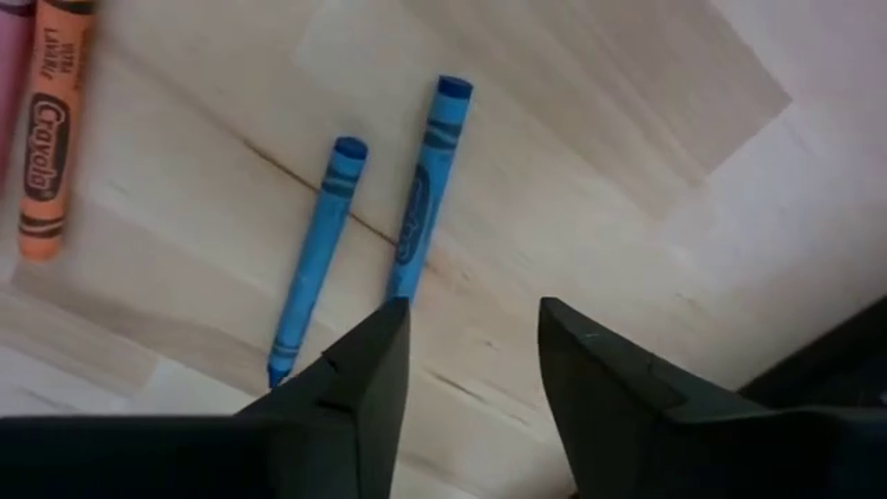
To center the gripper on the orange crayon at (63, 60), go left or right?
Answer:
left
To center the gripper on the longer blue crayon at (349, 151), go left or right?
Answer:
left
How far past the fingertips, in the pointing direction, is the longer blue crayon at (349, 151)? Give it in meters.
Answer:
0.015
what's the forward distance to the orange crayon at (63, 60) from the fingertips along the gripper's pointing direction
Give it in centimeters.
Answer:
1.1
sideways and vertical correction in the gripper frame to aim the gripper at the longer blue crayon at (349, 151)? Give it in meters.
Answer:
left by 0.033, up by 0.038
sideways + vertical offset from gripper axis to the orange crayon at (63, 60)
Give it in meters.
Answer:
left by 0.094, up by 0.059
